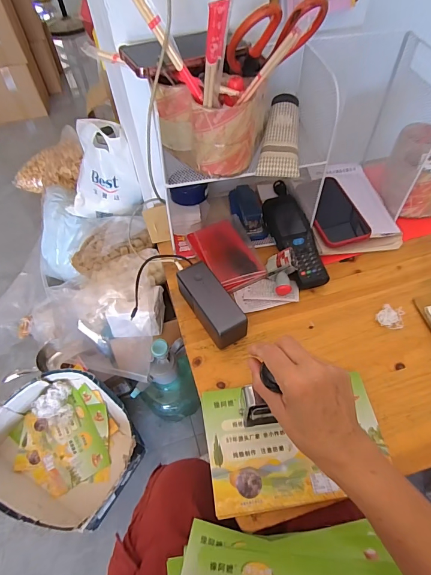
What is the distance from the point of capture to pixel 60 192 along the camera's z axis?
3.627ft

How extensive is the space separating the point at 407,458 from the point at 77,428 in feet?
2.292

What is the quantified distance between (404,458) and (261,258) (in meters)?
0.340

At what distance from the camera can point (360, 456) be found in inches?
11.52

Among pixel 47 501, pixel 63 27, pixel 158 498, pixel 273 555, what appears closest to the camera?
pixel 273 555

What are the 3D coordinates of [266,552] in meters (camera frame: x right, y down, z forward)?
(0.058, 0.302, 0.377)

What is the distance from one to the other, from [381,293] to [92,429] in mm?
693

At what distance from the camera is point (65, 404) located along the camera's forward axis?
81.0cm

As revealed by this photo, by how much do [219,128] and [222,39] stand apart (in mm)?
112

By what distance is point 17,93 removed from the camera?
1.656 metres

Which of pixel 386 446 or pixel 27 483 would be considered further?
pixel 27 483

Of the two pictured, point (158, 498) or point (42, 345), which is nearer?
point (158, 498)

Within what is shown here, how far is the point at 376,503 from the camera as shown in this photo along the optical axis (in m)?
0.279

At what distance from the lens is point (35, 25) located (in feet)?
5.503

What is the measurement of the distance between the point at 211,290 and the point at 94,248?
532 millimetres

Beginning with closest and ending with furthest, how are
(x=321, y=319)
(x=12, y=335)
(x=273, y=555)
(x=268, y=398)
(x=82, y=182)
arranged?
(x=268, y=398)
(x=273, y=555)
(x=321, y=319)
(x=82, y=182)
(x=12, y=335)

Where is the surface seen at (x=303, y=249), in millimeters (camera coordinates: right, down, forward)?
(143, -62, 568)

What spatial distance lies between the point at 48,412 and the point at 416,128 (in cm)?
99.3

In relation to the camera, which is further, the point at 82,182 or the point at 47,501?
the point at 82,182

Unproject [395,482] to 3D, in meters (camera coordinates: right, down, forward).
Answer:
(0.152, 0.165, 0.284)

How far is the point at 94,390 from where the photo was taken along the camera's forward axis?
811mm

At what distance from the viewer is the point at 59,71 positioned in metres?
1.883

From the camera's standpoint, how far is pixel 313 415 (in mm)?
294
